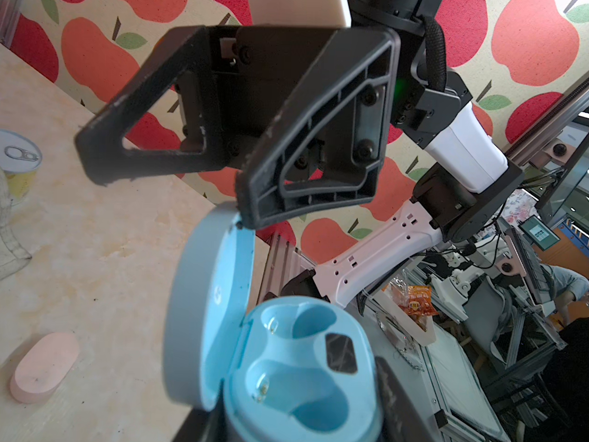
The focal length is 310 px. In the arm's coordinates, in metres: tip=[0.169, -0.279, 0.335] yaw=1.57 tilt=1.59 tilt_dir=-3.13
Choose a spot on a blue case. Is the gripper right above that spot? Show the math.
Blue case: at (224, 353)
Spot straight below the gripper: (300, 370)
Gap right in the image ≈ -0.028 m
Gap up in the image ≈ -0.011 m (measured parallel to the ground, though from here the point appears above the landing spot)
Image right, in the arm's axes = (cos(yaw), sin(yaw)) = (cos(1.57), sin(1.57)) = (0.001, 1.000)
Image up, in the arm's axes = (-sin(yaw), cos(yaw)) = (-1.000, 0.001)
Move = gap right × image right + gap up × image up = -0.028 × (0.001, 1.000) + (-0.011) × (-1.000, 0.001) = (0.011, -0.028) m
Target = tip + move = (0.169, -0.279) + (0.011, -0.028) = (0.180, -0.307) m
Distance to move = √(0.011² + (-0.028)²) = 0.030 m
Lined up (within 0.02 m)? 0.030 ≥ 0.02, so no
